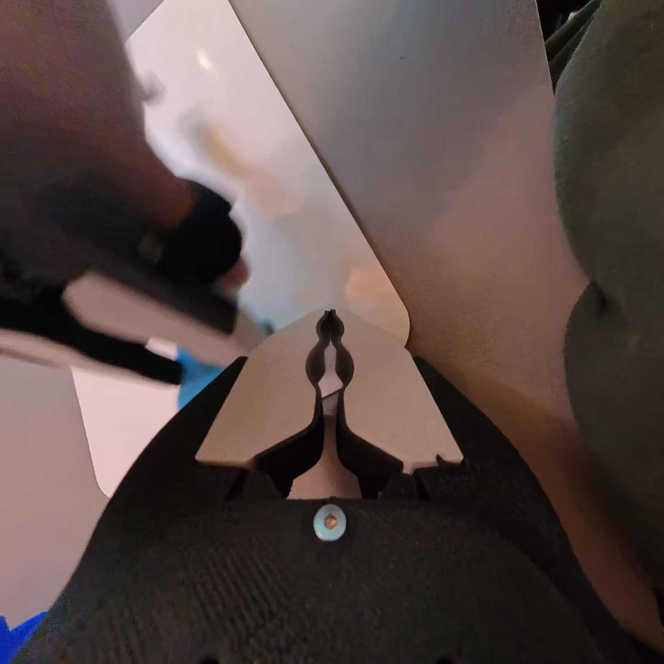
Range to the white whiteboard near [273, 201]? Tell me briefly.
The depth is 16.8 cm.
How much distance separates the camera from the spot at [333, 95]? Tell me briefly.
Depth: 16.2 cm.
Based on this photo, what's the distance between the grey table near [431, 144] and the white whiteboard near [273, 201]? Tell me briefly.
Close to 9.2 cm.
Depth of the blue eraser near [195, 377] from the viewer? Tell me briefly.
It's about 14.8 cm away.
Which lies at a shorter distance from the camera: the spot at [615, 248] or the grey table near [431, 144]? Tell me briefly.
I'd say the spot at [615, 248].
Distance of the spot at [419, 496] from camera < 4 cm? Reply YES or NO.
NO
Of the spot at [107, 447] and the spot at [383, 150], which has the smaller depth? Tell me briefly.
Closer: the spot at [383, 150]
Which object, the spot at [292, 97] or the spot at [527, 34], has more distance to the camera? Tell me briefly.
The spot at [292, 97] is further.
